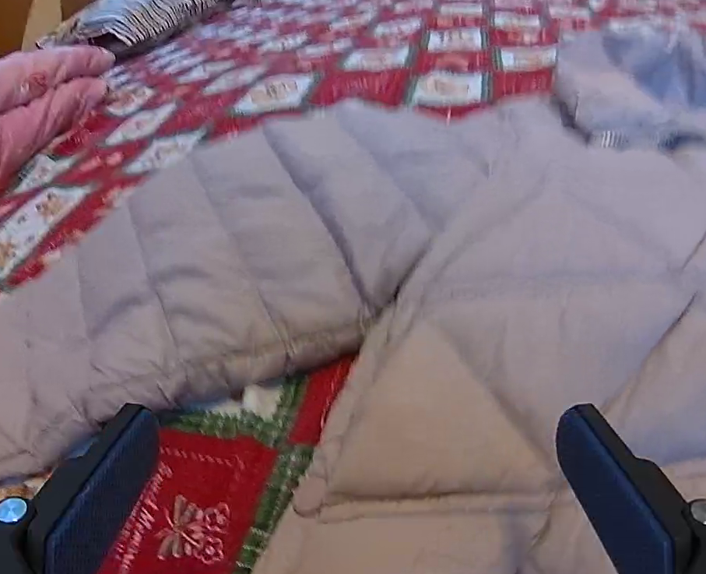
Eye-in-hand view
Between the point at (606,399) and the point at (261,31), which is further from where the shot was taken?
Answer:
point at (261,31)
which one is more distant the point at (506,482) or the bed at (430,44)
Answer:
bed at (430,44)
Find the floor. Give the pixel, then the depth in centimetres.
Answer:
Can't see any floor.
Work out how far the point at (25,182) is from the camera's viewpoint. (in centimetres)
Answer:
48.2
